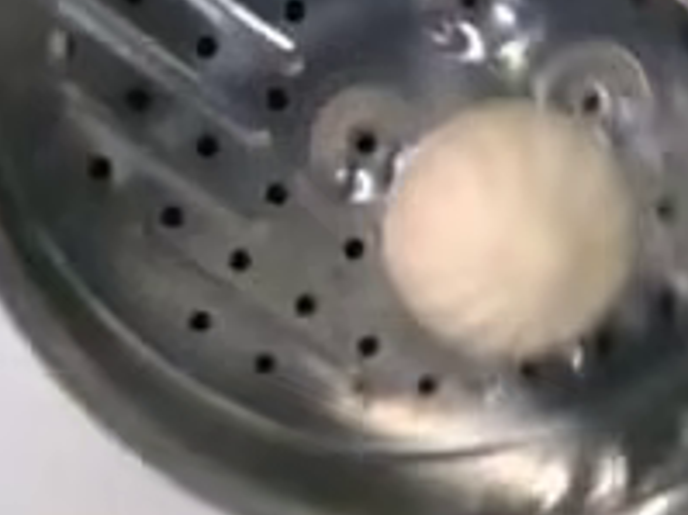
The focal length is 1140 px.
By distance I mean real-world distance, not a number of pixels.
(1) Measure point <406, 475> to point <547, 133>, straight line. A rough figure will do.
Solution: 12 centimeters
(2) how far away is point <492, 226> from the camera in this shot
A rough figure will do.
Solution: 36 centimeters
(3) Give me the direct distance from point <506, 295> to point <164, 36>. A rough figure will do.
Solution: 13 centimeters
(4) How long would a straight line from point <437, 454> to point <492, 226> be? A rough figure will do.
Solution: 8 centimeters
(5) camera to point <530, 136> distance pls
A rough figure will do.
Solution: 36 centimeters
